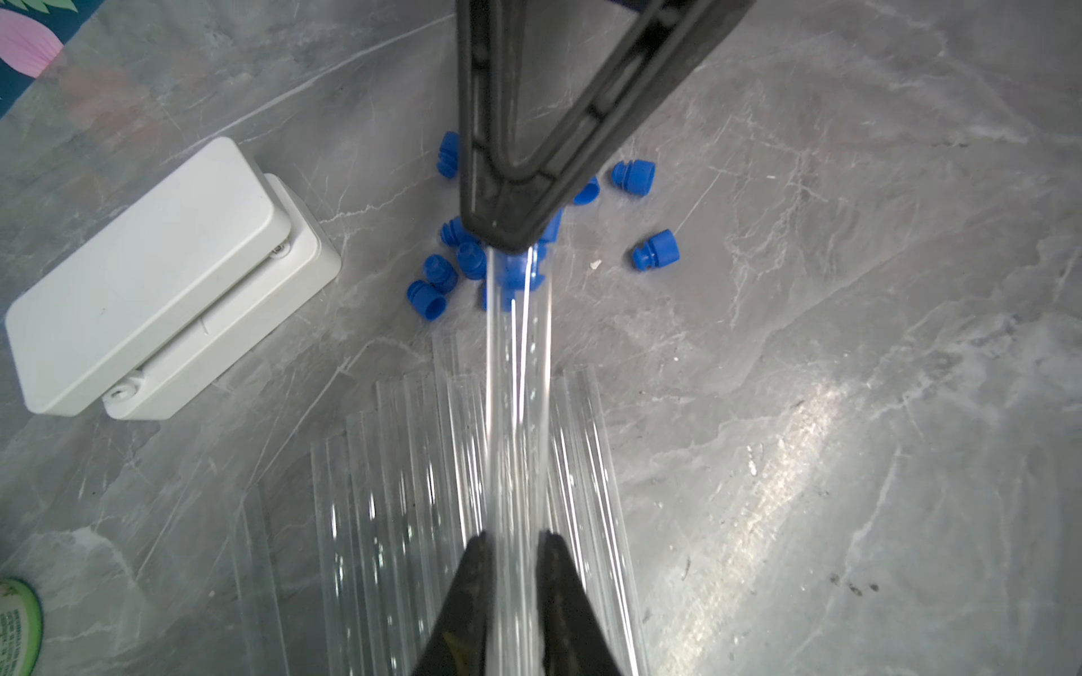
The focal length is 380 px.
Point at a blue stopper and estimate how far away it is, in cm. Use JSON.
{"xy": [633, 174], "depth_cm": 19.6}
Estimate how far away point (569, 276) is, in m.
0.203
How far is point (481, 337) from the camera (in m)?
0.203
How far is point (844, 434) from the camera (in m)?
0.167
